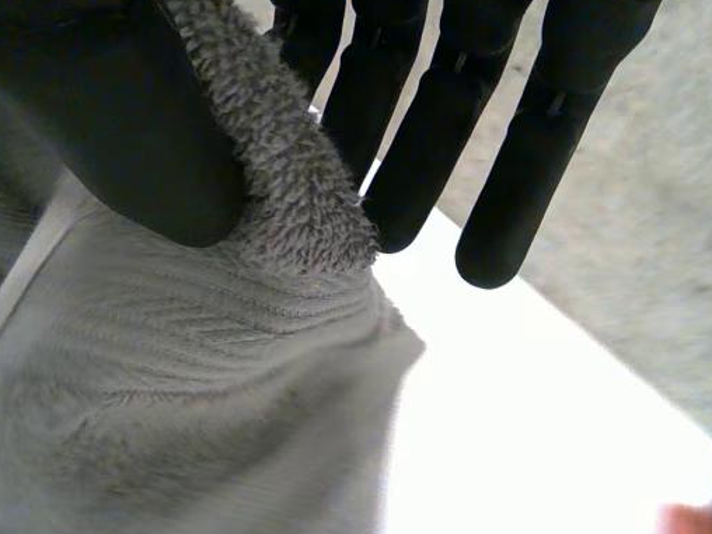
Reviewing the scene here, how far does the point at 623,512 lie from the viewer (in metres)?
0.345

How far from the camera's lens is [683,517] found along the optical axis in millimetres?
354

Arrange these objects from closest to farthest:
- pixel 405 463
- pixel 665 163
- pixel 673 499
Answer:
pixel 405 463 < pixel 673 499 < pixel 665 163

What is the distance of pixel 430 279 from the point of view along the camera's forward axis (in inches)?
17.99

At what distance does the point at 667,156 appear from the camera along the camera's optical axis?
0.544 m

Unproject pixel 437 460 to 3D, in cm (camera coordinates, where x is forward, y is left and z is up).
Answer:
(28.3, -4.1, -9.8)

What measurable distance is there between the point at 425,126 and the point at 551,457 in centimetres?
27.4

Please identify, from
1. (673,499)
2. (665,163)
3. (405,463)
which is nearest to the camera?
(405,463)

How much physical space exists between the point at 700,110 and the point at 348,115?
50.9cm

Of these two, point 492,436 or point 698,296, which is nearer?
point 492,436

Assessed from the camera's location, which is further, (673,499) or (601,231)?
(601,231)

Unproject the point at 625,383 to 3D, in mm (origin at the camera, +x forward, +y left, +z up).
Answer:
(550, -260, -112)

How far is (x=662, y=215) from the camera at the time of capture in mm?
556

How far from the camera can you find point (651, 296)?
0.573 meters

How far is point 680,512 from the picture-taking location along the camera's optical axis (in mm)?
361

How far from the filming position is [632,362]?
591 millimetres

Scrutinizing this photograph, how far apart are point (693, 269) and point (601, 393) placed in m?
0.171

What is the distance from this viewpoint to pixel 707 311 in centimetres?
55.7

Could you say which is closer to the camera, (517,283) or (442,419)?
(442,419)

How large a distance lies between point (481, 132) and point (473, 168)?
0.131 ft

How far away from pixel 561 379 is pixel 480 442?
6.62 inches

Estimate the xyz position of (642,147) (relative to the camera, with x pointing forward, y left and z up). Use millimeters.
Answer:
(552, -276, 115)

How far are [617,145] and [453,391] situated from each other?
355mm
